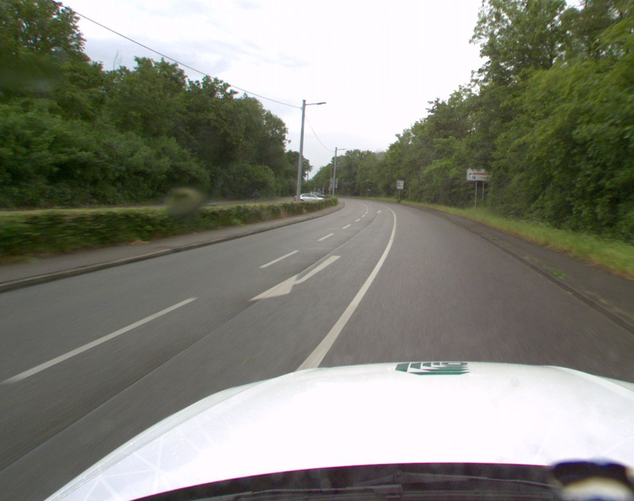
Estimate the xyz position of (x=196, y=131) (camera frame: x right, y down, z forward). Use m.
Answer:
(-15.73, -16.35, 64.97)

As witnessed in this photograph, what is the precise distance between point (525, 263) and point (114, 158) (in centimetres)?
3791

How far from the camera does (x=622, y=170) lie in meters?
9.36

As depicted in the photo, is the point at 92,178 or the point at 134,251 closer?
the point at 134,251

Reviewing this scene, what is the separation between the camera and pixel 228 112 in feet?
210

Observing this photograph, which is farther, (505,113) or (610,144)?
(505,113)

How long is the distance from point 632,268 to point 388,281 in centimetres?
438

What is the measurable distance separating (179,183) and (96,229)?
44432 mm

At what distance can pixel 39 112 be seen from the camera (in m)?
34.1

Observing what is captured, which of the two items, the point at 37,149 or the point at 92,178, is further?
the point at 92,178

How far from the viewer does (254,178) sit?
252 feet

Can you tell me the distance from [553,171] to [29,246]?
16606 millimetres

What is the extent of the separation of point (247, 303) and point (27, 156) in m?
31.2

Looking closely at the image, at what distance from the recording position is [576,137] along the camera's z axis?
11930 mm

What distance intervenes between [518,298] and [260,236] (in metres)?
12.9

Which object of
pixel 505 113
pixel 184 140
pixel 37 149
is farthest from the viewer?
pixel 184 140

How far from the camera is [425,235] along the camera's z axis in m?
17.0

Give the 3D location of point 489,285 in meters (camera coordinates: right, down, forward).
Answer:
(2.94, 0.63, 7.18)

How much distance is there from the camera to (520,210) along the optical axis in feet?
72.1

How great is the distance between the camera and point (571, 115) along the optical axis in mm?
11887

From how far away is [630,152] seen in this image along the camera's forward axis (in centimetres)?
986

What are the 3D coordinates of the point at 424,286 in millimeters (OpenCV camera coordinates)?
(1863, 624, 7441)

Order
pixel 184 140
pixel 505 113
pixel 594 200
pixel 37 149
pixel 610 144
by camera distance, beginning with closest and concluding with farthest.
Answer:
pixel 610 144
pixel 594 200
pixel 505 113
pixel 37 149
pixel 184 140
